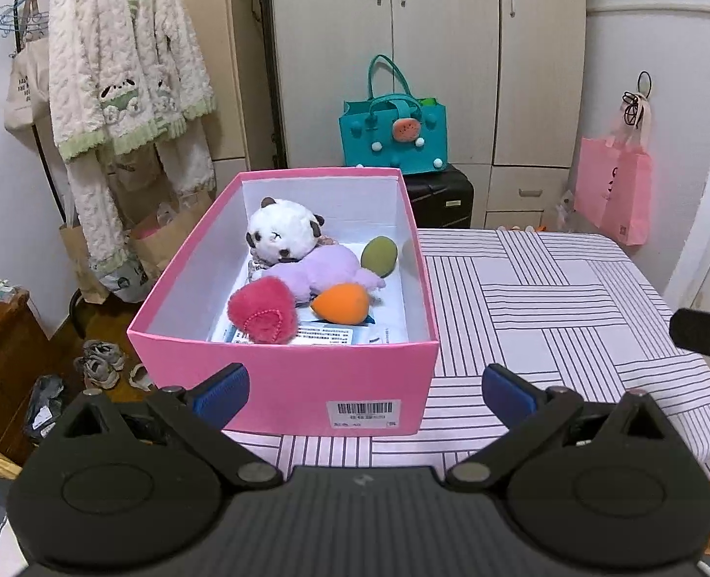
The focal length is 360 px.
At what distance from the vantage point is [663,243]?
0.710m

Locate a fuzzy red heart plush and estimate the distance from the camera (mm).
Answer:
(263, 311), 314 mm

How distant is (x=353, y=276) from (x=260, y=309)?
0.100 meters

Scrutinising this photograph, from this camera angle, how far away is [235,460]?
0.064 m

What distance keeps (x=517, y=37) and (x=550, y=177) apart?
1.785 ft

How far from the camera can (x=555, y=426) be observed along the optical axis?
7.3 centimetres

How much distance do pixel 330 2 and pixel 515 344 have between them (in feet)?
3.416

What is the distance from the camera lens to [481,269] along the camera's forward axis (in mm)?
448

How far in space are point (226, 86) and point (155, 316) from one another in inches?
43.73

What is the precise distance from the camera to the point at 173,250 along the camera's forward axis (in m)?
1.039

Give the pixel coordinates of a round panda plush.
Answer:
(281, 232)

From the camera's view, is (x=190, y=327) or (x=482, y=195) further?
(x=482, y=195)

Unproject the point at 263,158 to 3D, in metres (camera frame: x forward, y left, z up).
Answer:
(1.318, 0.353, 0.499)

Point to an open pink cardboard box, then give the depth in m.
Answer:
(284, 386), 0.227 m

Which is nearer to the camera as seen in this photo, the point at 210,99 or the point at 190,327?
the point at 190,327

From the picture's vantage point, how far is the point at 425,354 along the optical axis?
20.7cm

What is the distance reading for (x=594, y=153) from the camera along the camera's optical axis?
89.5cm

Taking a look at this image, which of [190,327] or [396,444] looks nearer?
[396,444]

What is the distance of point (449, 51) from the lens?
0.929m

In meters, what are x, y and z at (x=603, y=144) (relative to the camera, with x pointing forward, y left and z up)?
(0.851, -0.747, 0.430)
